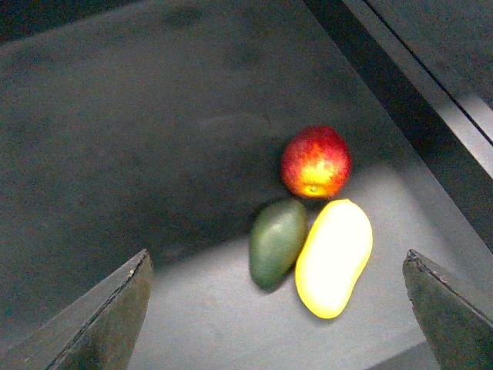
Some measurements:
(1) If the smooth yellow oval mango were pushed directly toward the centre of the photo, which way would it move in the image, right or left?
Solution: left
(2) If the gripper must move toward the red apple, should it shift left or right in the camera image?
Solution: right
